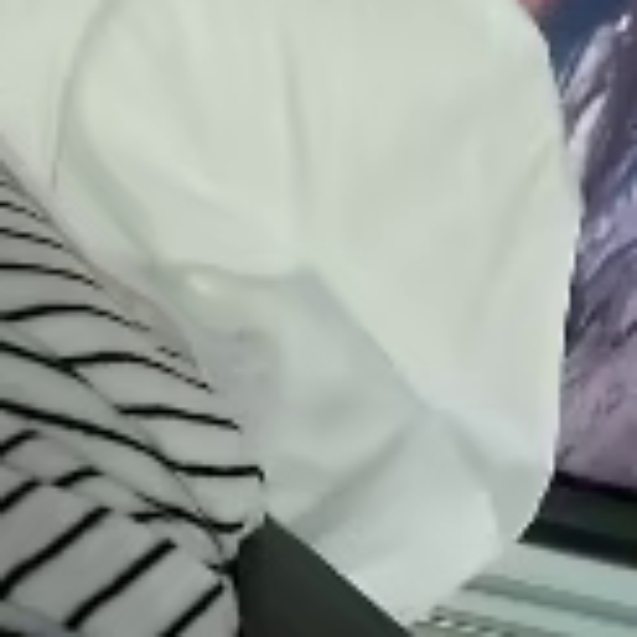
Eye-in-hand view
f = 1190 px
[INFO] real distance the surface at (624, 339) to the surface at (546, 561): 8 cm
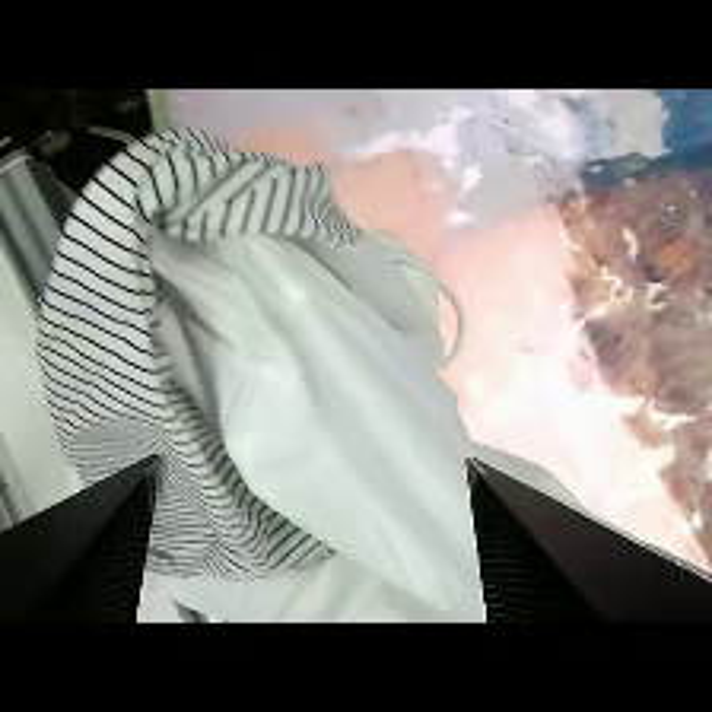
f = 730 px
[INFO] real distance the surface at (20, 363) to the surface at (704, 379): 46 cm
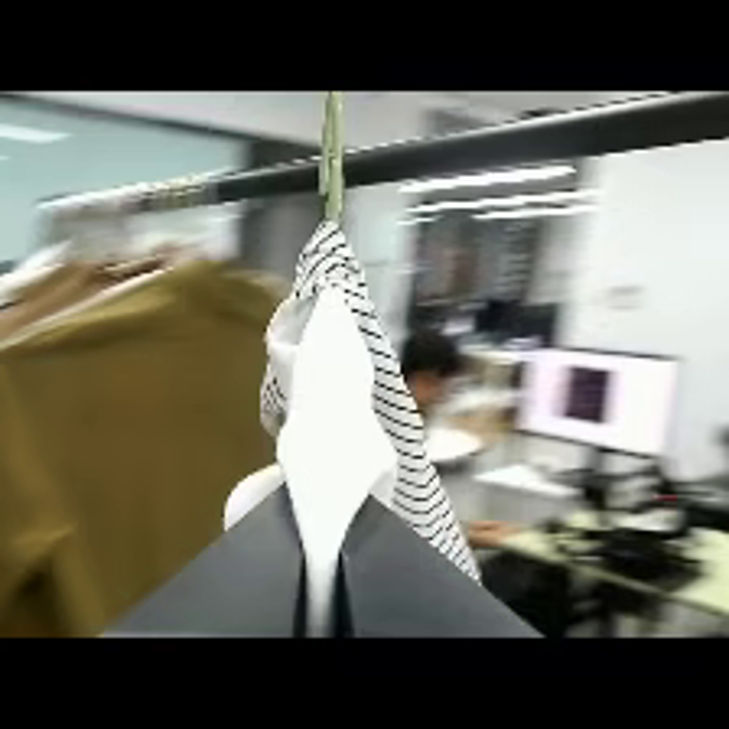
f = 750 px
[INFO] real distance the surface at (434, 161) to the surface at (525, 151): 7 cm
